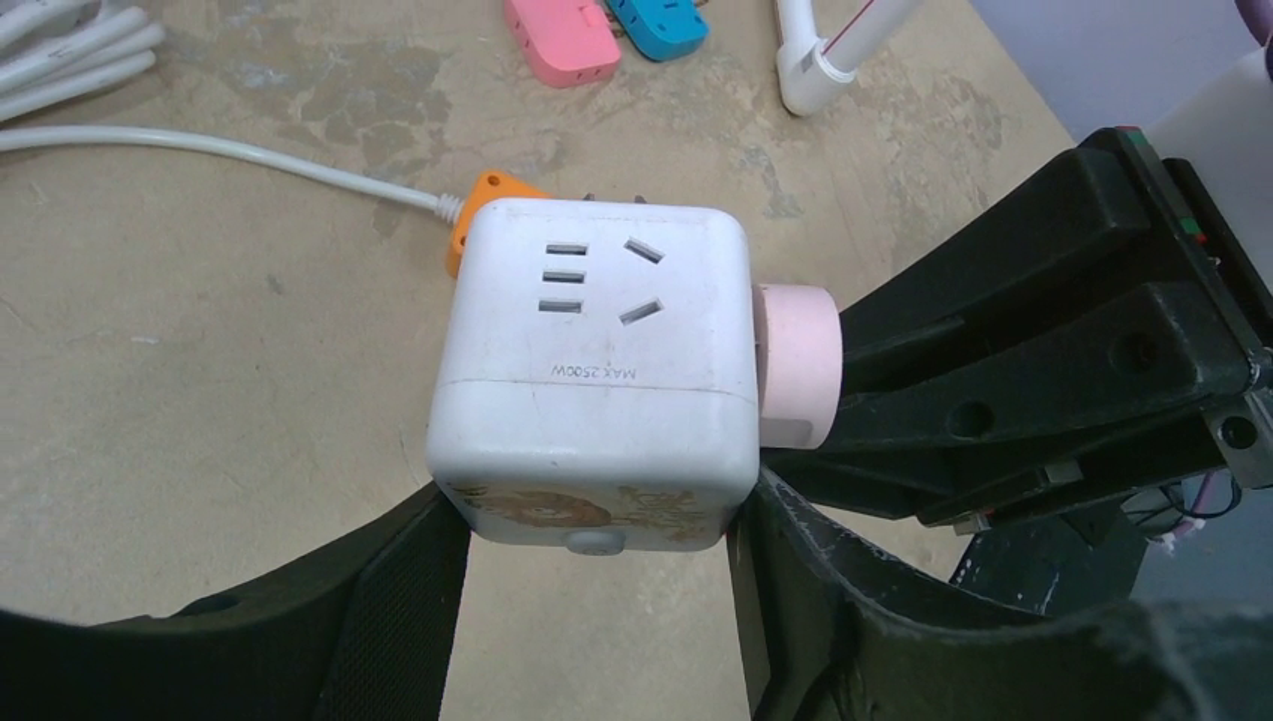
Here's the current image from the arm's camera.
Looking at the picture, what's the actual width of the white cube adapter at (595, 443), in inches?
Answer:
Roughly 2.1 inches.
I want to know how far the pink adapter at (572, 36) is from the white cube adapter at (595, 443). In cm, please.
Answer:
Roughly 34.1 centimetres.
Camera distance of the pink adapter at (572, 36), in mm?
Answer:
Roughly 374 millimetres.
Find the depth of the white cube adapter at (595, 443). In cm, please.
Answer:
Roughly 10.3 centimetres.
